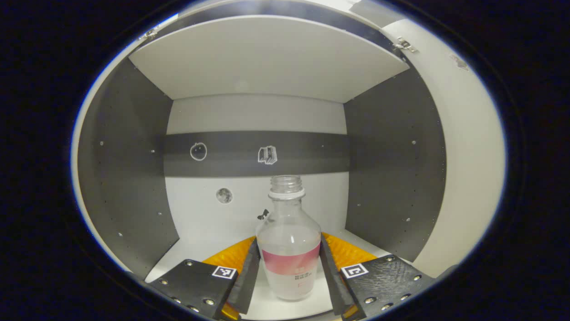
From this vantage point, how far off is the surface at column 353, row 127?
0.376 m
What's the range from the camera to the surface at column 294, row 59?
0.214 m
Report the depth value at the surface at column 306, row 250.
0.105 m
Is the camera more than 0.1 m away from the surface at column 390, row 121?
Yes
In terms of distance to the camera, which is greater: the surface at column 219, row 102 or the surface at column 347, row 113?
The surface at column 347, row 113
